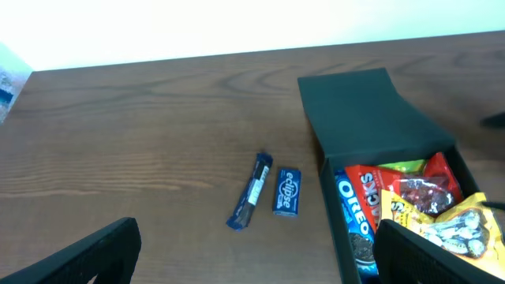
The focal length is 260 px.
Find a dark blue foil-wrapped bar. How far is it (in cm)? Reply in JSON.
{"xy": [237, 222], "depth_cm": 41.3}
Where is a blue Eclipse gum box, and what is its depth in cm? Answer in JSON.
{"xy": [289, 176], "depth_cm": 44.4}
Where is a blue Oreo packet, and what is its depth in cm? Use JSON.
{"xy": [358, 225], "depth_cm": 37.2}
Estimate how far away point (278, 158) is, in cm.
48.9
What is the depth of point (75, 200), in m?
0.48
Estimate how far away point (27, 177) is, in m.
0.52
